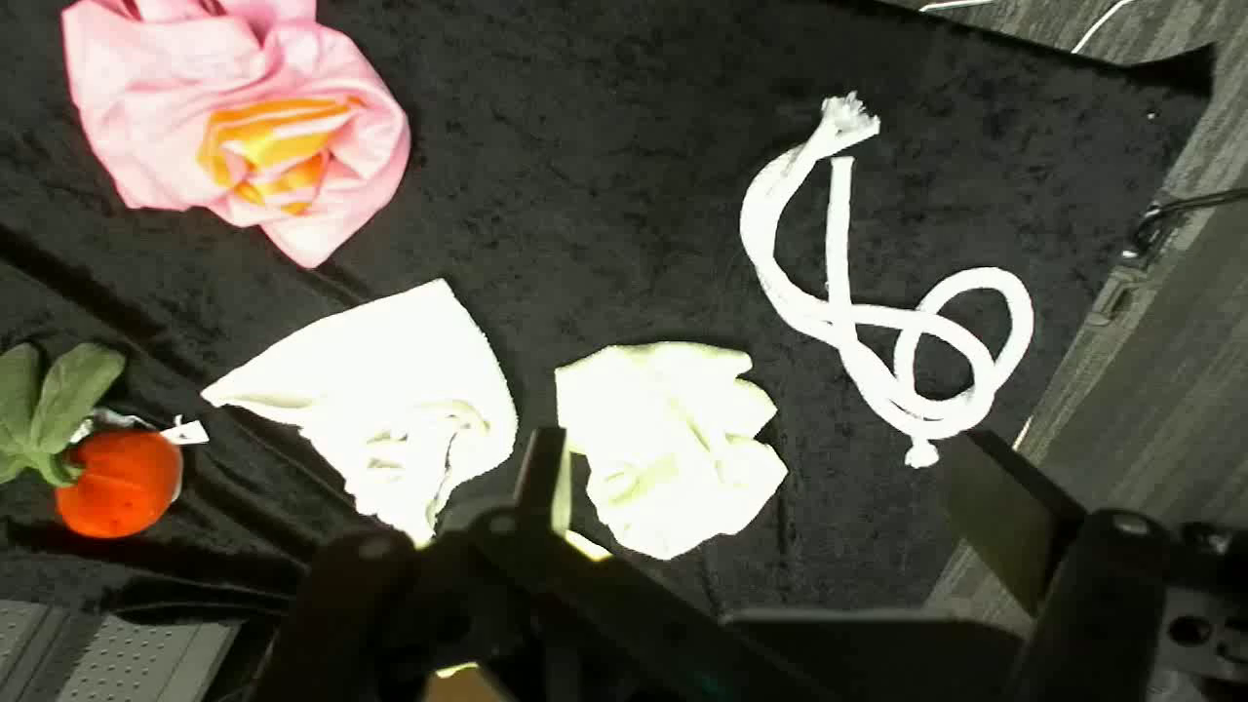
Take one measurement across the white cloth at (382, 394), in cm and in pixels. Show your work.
Physical size ≈ 16.0 cm
Endpoints: (309, 325), (471, 477)
Apparent size = √((471 − 309)² + (477 − 325)²) = 222 px
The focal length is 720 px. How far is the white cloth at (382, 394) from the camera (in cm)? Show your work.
Distance from the camera = focal length × physical size / apparent size = 720 × 16.0 / 222 = 51.9 cm
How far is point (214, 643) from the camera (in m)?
1.249
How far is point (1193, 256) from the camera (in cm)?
155.7
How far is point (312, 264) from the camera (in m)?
0.473
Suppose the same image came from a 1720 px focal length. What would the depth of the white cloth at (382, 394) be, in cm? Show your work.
Distance from the camera = focal length × physical size / apparent size = 1720 × 16.0 / 222 = 124.0 cm
